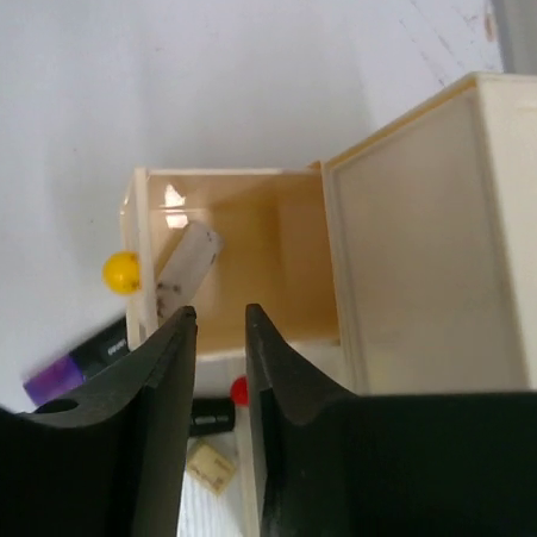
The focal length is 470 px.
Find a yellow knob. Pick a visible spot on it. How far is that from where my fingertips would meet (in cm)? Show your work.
Where the fingertips would meet: pixel (220, 315), depth ≈ 14.9 cm
Yellow knob: pixel (122, 270), depth ≈ 20.1 cm
Forward = object depth − fingertip depth = 20.1 − 14.9 = 5.2 cm
Right of the fingertips ≈ -4.4 cm
Down from the fingertips ≈ -1.2 cm
Distance = √(forward² + right² + down²) = √(5.2² + (-4.4)² + (-1.2)²) = 6.9 cm
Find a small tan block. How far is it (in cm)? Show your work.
Location: (211, 468)
Edges: (198, 480), (220, 454)
Apparent size = √((220 − 198)² + (480 − 454)²) = 34 px
Physical size ≈ 2.3 cm
Distance from the camera = focal length × physical size / apparent size = 470 × 2.3 / 34 = 31.8 cm
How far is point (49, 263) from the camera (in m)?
0.304
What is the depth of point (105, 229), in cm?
31.8
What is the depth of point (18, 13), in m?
0.315
